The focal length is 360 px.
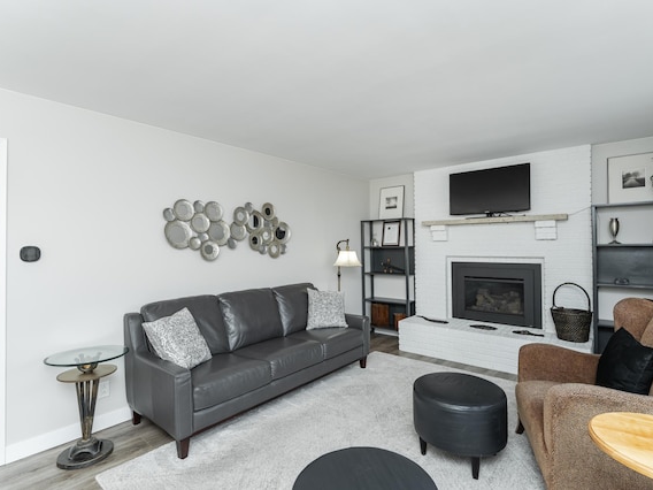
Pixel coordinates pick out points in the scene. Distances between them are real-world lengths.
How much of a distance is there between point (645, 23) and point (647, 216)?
9.19ft

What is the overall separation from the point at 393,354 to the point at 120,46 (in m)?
4.12

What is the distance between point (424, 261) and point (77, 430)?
4329 millimetres

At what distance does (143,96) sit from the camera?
2.65m

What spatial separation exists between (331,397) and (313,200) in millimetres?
2631

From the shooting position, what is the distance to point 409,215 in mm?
5601

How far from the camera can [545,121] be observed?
127 inches

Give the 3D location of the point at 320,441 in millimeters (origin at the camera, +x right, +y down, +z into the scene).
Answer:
(-45, 1417, 2607)

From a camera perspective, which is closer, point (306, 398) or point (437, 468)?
point (437, 468)

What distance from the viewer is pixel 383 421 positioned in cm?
286

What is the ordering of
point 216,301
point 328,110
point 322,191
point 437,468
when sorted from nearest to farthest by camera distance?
1. point 437,468
2. point 328,110
3. point 216,301
4. point 322,191

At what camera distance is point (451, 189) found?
490 centimetres

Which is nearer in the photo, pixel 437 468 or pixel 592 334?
pixel 437 468

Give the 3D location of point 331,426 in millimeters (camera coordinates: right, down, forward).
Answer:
(41, 1413, 2812)

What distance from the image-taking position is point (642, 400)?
165 cm

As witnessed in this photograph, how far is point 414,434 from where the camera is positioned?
104 inches

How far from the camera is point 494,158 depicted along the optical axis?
15.0ft

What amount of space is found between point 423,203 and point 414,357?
2194mm

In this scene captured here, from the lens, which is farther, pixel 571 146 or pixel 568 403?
pixel 571 146

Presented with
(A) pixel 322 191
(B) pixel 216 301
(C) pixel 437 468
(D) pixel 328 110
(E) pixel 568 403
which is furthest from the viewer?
(A) pixel 322 191

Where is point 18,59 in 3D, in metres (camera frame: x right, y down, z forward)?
(-1.80, -1.09, 2.14)

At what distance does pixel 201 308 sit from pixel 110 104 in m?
1.82

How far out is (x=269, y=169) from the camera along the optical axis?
441 centimetres
